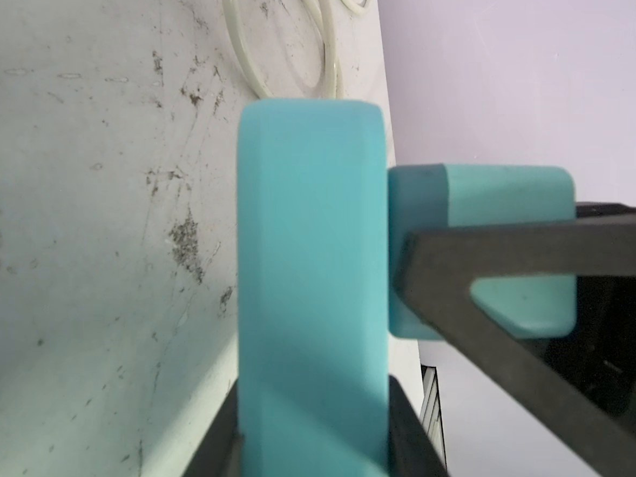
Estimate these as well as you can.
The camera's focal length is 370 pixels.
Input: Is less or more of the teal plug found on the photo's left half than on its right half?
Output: less
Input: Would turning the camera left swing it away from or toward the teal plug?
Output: away from
